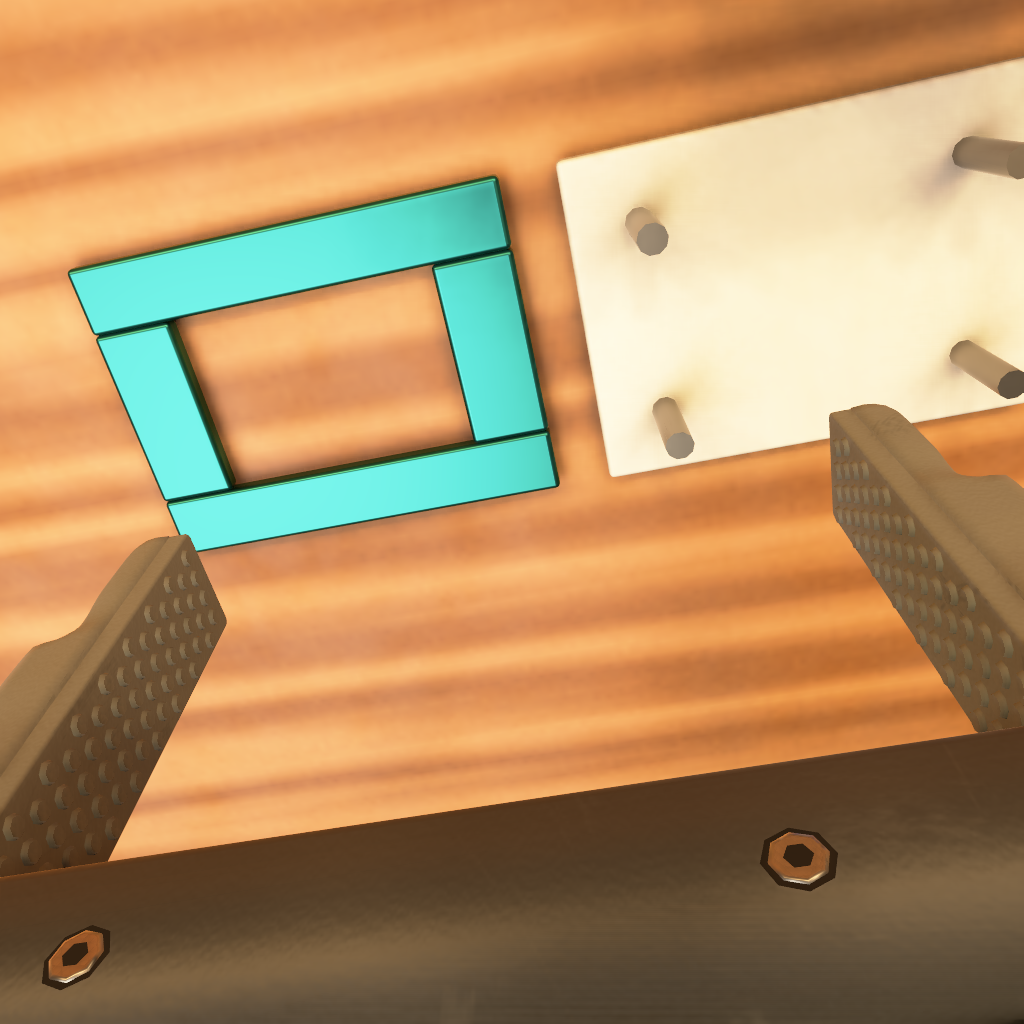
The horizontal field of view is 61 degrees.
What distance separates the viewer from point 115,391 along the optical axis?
341 millimetres

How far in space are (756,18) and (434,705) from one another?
303 millimetres

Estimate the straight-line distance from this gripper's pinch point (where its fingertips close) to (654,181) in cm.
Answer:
19.0

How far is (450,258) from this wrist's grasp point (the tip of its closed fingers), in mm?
182

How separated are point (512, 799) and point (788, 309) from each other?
26.6cm

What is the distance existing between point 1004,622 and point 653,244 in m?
0.20

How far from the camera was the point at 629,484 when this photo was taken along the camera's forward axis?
35.5cm

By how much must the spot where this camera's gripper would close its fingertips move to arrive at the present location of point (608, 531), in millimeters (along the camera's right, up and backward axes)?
(41, -6, -212)

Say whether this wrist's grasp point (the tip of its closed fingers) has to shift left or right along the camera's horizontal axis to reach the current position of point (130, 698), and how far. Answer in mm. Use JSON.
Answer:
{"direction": "left", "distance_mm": 55}

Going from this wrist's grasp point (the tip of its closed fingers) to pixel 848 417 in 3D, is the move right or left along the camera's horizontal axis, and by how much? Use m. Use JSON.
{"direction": "right", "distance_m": 0.054}

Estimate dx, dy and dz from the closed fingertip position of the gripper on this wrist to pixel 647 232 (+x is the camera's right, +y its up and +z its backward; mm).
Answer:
(42, 88, -115)

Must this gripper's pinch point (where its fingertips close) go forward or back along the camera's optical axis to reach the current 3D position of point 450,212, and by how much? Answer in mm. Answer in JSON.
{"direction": "forward", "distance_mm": 149}

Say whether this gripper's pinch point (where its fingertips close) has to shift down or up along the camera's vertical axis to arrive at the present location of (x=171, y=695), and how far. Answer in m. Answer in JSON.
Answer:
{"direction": "down", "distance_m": 0.027}

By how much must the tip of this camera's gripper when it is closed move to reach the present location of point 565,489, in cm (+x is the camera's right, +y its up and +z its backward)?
(2.3, 1.1, -20.4)

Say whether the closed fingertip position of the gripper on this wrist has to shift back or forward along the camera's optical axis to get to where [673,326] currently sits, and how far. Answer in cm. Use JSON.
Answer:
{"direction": "forward", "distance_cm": 16.5}

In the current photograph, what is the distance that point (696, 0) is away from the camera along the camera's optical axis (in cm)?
27.9

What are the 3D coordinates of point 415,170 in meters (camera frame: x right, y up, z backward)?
(-0.034, 0.119, -0.303)

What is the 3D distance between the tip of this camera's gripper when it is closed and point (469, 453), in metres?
0.19

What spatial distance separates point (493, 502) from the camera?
0.36m

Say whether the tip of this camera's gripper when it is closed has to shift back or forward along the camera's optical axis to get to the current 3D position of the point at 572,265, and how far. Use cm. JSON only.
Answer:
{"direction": "forward", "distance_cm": 16.4}
